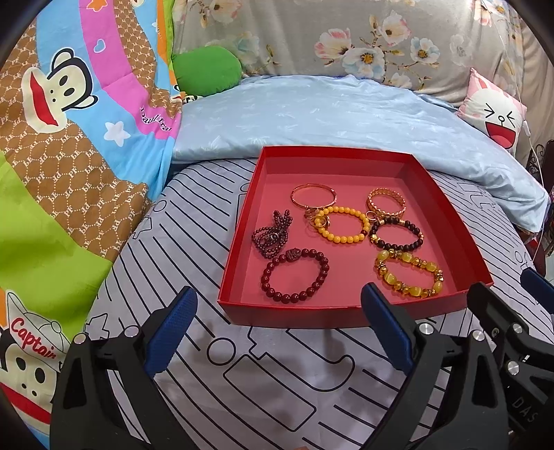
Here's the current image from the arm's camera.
Prompt: what is distance of the red tray at (346, 316) to the camera
A. 5.4 inches
B. 0.9 inches
C. 1.6 inches
D. 3.0 inches
Response: A

Prompt: what is distance of the point at (150, 198) to the camera
A. 7.6 inches
B. 12.7 inches
Response: B

Prompt: what is distance of the point at (291, 377) to the camera
A. 5.3 inches
B. 11.3 inches
C. 2.5 inches
Response: A

Prompt: what is distance of the point at (219, 267) to the camera
A. 5.5 inches
B. 3.5 inches
C. 8.5 inches
D. 2.3 inches
Response: C

Prompt: what is distance of the point at (374, 294) to the camera
A. 1.0 inches
B. 1.9 inches
C. 3.7 inches
D. 0.5 inches
Response: C

